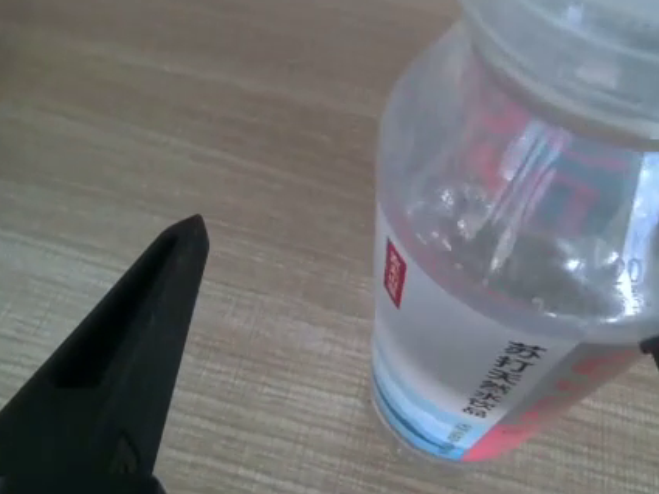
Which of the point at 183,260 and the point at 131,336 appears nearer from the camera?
the point at 131,336

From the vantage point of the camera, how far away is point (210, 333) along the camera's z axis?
0.213 m

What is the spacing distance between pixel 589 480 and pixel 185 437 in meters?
0.155

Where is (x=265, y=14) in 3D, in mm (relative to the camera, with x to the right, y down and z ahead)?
(-40, -149, 326)

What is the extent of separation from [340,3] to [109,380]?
0.320 metres

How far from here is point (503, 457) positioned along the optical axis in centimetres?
18.9

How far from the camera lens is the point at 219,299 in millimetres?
221

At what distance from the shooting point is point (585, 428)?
0.641ft

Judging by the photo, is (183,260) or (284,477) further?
(284,477)

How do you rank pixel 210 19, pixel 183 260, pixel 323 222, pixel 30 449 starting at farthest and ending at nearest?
1. pixel 210 19
2. pixel 323 222
3. pixel 183 260
4. pixel 30 449

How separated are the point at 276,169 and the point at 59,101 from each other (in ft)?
0.406

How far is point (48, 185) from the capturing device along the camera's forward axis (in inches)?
9.81

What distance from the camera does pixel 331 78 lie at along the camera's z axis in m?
0.298

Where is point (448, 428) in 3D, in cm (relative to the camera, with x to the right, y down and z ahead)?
(3.0, 4.5, 12.2)

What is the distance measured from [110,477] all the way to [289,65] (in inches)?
10.62

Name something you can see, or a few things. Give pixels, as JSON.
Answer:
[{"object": "bottle", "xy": [568, 273]}]

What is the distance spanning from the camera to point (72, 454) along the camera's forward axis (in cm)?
6.6

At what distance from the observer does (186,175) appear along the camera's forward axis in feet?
0.839
